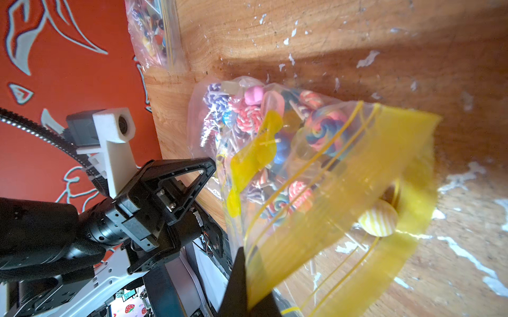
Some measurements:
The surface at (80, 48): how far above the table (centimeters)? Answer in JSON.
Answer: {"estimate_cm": 12.0}
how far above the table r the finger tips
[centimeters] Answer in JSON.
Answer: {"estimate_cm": 8.6}
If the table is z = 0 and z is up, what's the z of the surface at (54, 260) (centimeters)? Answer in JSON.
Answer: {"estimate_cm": 21.3}
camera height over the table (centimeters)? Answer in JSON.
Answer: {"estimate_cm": 12.8}
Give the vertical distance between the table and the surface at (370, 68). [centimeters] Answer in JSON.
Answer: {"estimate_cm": 0.0}
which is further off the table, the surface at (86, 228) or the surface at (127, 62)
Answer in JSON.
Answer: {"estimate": "surface at (86, 228)"}
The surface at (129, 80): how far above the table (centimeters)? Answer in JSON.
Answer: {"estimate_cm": 2.7}
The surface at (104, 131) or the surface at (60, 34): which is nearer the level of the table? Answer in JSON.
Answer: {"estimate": "surface at (104, 131)"}
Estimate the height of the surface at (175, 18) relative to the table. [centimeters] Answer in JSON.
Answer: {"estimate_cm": 0.0}
